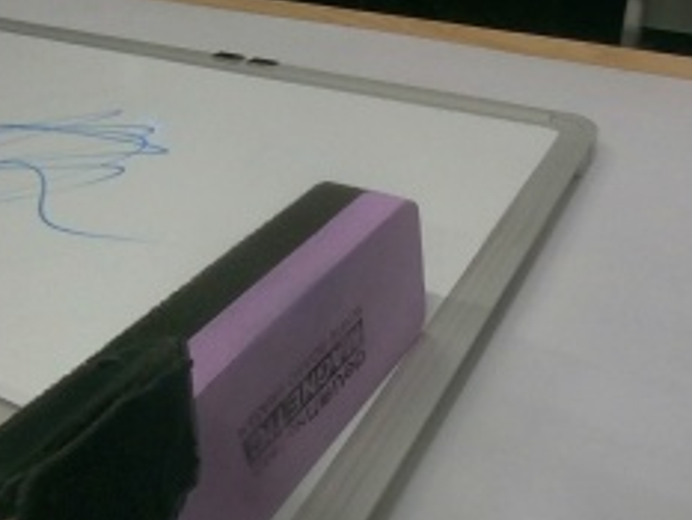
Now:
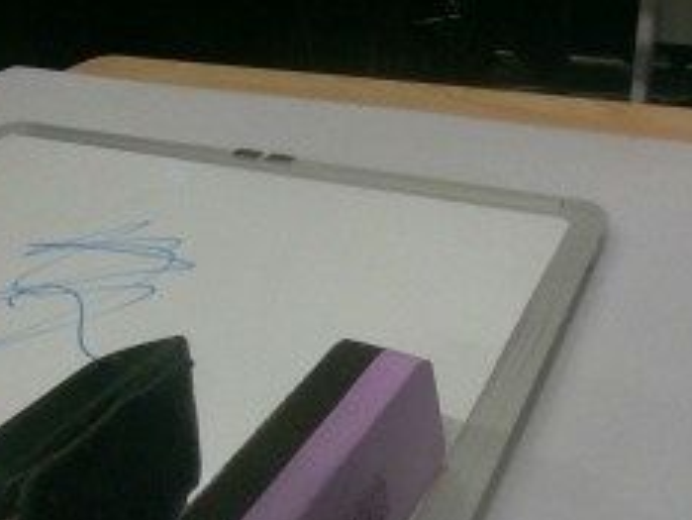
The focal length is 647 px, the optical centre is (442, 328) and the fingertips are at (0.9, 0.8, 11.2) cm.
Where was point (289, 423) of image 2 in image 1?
[266, 244]
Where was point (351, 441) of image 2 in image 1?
[333, 260]
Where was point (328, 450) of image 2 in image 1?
[307, 266]
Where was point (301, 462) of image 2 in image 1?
[278, 275]
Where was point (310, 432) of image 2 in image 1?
[288, 252]
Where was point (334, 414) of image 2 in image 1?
[314, 238]
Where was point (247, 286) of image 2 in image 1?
[223, 170]
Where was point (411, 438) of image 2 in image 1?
[392, 284]
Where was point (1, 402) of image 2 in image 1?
out of view
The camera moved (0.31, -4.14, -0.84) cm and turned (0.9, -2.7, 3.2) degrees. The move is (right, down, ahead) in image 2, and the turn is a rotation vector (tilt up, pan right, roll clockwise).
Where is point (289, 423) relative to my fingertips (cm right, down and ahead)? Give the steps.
In image 1: (266, 244)
Lens distortion: small
Without the rotation = (266, 244) rotated by (-0.9, 2.7, -3.2) degrees = (295, 264)
Disparity in y = 264 - 423 = -159 px
Pixels from centre = 264 - 328 = -64 px
Depth = (focal length * move down - pixels from centre * move ahead) / disparity = (647 * (-4.14) - (-64) * (-0.84)) / (-159) = (-2678.58 - 53.76) / (-159) = -2732.34 / (-159) = 17.2 cm
Right of the camera = (x - centre x) * depth / focal length = (289 - 442) * 17.2 / 647 = -4.1 cm
Down from the camera = (y - centre y) * depth / focal length = (423 - 328) * 17.2 / 647 = 2.5 cm
From the fingertips = (right, down, depth) - fingertips = (-4.1, 2.5, 17.2) - (0.9, 0.8, 11.2) = (-5.0, 1.7, 6.0) cm
Would closing now pinch that exact spot? no
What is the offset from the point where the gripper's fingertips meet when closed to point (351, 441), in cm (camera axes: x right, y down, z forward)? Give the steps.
In image 1: (333, 260)
Lens distortion: small
Without the rotation = (333, 260) rotated by (-0.9, 2.7, -3.2) degrees = (361, 276)
Disparity in y = 276 - 441 = -165 px
Pixels from centre = 276 - 328 = -52 px
Depth = (focal length * move down - pixels from centre * move ahead) / disparity = (647 * (-4.14) - (-52) * (-0.84)) / (-165) = (-2678.58 - 43.68) / (-165) = -2722.26 / (-165) = 16.5 cm
Right of the camera = (x - centre x) * depth / focal length = (351 - 442) * 16.5 / 647 = -2.3 cm
Down from the camera = (y - centre y) * depth / focal length = (441 - 328) * 16.5 / 647 = 2.9 cm
From the fingertips = (right, down, depth) - fingertips = (-2.3, 2.9, 16.5) - (0.9, 0.8, 11.2) = (-3.2, 2.1, 5.3) cm
Would closing now pinch that exact spot? no
